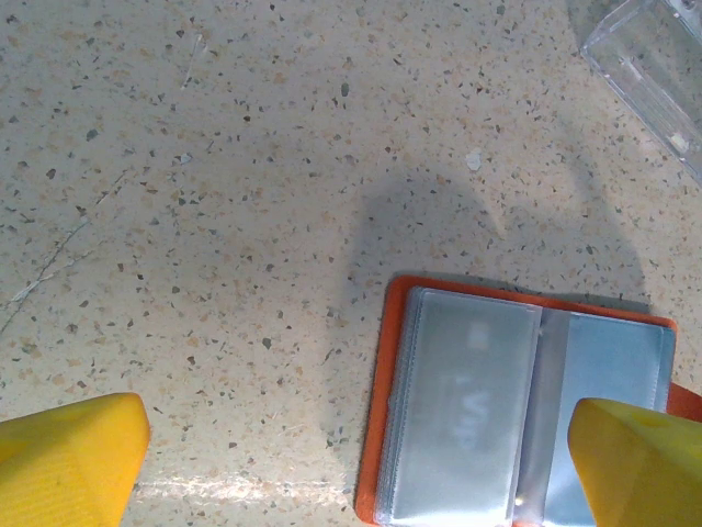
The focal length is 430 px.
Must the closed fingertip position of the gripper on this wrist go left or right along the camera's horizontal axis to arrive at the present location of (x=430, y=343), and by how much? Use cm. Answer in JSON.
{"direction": "right", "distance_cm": 3.1}

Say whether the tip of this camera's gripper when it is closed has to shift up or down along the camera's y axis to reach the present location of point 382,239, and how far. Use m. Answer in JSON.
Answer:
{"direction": "up", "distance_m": 0.044}

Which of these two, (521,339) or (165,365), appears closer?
(165,365)

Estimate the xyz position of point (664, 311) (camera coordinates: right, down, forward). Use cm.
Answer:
(15.9, 2.5, 21.5)

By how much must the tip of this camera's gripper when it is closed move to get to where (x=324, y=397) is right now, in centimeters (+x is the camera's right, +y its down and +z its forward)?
(-1.2, 1.9, 7.6)

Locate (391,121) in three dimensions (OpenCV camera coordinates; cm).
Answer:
(1.7, -5.9, 17.8)

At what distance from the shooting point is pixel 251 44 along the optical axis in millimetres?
163

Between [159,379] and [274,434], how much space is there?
0.05 meters

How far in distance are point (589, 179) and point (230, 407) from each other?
0.19 metres

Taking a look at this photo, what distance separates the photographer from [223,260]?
0.525 feet

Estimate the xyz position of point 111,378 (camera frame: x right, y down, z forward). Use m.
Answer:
(-0.085, 0.041, 0.150)

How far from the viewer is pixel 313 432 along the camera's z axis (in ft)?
0.55

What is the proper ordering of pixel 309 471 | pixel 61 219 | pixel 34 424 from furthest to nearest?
pixel 309 471 → pixel 61 219 → pixel 34 424

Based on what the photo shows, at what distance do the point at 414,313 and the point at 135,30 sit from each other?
5.85 inches

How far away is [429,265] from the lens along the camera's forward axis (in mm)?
182

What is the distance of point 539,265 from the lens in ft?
0.64

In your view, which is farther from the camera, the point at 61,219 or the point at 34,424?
the point at 61,219

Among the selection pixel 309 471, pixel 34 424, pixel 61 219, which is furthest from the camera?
pixel 309 471

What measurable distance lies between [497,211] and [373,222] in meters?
0.06

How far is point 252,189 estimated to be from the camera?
0.16m

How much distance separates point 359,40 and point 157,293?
0.13 m

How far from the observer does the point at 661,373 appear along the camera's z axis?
0.20 meters

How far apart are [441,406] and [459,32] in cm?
16.0

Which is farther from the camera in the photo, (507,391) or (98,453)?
(507,391)

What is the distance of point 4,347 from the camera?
14.2 cm

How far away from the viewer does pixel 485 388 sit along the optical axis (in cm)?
17.5

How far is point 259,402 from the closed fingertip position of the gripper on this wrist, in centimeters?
8.1
